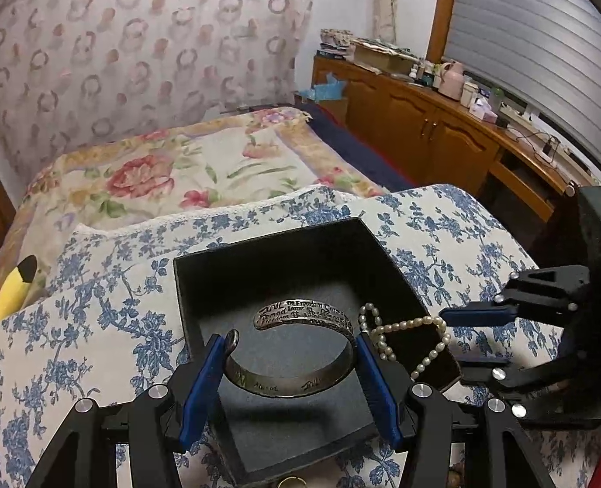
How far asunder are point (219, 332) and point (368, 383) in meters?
0.118

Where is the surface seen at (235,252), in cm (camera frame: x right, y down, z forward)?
(-3.9, 0.5, 16.0)

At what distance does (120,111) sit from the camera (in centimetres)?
132.3

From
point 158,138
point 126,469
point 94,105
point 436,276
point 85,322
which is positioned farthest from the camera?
point 94,105

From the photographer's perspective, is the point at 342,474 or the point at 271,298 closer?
the point at 342,474

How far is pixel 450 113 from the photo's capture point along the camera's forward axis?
1.088 metres

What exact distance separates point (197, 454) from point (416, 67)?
6.533ft

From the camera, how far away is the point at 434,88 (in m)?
1.344

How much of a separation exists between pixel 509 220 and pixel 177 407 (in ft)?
5.164

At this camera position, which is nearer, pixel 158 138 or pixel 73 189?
pixel 73 189

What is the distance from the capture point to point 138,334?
16.5cm

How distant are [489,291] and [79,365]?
38.4 centimetres

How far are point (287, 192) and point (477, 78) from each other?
1542mm

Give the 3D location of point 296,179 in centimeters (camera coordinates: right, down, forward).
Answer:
(-1.1, -20.2, 81.9)

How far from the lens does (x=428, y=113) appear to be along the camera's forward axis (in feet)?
3.921

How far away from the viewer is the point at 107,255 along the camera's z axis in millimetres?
461

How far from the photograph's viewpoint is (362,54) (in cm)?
140.3

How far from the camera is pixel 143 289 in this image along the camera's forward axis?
0.632 feet

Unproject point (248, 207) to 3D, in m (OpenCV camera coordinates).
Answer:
(-0.133, -0.095, 0.679)

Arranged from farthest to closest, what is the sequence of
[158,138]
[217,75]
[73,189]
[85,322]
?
[217,75]
[158,138]
[73,189]
[85,322]

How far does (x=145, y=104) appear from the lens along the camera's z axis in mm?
1406

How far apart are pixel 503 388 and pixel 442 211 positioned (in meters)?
0.255

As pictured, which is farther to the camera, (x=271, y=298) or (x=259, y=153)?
(x=259, y=153)
